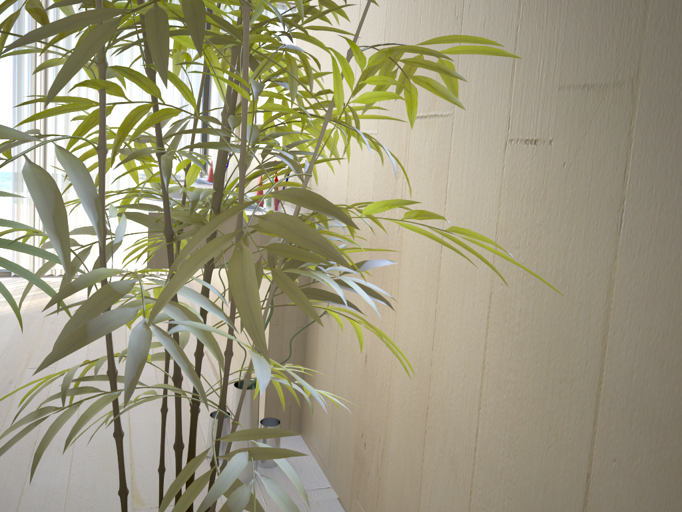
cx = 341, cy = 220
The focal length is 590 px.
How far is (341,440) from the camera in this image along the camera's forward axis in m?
1.70

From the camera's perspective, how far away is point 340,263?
451mm

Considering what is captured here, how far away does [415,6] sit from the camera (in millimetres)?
1338

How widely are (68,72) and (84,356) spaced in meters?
2.57

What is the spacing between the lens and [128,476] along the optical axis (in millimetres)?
1750

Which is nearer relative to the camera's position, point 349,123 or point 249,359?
point 349,123

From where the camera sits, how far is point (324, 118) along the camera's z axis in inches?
31.6

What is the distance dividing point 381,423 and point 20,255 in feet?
10.9

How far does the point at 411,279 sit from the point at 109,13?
0.98 m

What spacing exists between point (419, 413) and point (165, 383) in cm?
62

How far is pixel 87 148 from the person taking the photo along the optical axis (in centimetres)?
397

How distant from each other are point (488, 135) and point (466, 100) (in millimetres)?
109

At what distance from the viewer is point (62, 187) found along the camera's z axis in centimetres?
400

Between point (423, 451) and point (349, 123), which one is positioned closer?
point (349, 123)

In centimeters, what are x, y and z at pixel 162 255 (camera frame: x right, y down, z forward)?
(-55, 11, 183)

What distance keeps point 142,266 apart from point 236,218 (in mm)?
2630

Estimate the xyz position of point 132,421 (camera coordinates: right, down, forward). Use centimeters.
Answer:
(-74, 71, 209)

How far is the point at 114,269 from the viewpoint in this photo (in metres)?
0.61

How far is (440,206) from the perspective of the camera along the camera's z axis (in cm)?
121

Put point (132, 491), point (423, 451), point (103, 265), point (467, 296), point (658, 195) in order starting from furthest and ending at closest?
point (132, 491) → point (423, 451) → point (467, 296) → point (658, 195) → point (103, 265)

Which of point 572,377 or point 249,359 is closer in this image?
point 572,377

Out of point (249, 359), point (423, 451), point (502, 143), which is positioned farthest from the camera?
point (249, 359)

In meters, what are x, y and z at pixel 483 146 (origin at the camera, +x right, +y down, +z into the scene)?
(0.26, -0.14, 1.08)
